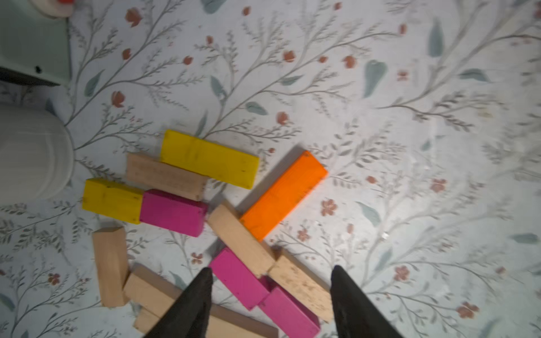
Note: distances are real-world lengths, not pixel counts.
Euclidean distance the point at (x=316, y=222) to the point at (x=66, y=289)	28.2 centimeters
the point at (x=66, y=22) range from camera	18.4 centimeters
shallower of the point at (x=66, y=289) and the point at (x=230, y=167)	the point at (x=230, y=167)
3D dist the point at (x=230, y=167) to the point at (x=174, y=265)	12.0 centimeters
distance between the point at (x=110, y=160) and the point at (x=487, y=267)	38.5 centimeters
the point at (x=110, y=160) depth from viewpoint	19.5 centimeters
